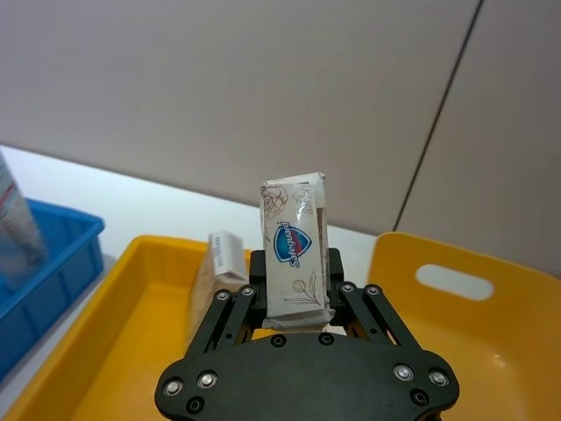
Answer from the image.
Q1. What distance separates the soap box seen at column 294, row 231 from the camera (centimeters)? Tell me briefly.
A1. Depth: 15 cm.

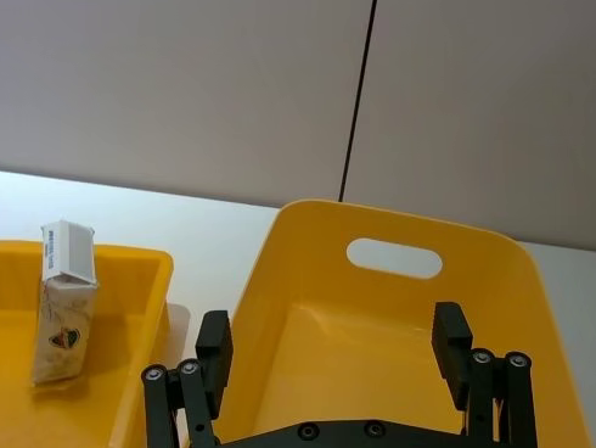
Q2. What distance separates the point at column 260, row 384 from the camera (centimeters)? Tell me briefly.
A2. Depth: 37 cm.

